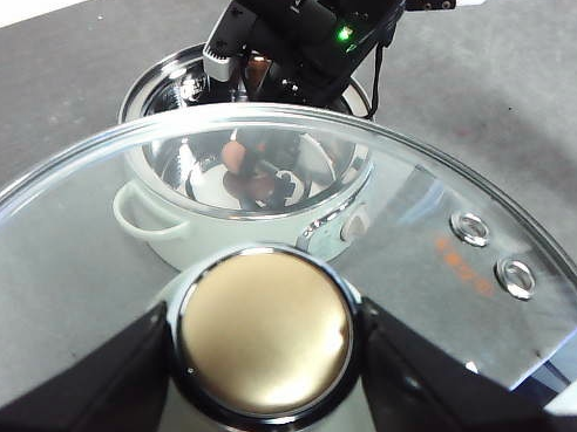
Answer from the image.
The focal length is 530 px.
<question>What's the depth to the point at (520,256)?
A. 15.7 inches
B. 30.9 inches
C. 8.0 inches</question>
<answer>C</answer>
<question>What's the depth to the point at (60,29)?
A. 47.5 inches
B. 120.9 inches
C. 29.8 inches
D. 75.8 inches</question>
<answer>C</answer>
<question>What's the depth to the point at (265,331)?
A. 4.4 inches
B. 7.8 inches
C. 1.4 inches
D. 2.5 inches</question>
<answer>A</answer>
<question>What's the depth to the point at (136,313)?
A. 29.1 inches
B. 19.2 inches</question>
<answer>B</answer>
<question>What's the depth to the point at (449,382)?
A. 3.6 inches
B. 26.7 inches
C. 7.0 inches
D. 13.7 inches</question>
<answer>A</answer>
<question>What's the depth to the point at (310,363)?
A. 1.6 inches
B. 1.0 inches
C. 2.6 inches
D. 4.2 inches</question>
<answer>D</answer>
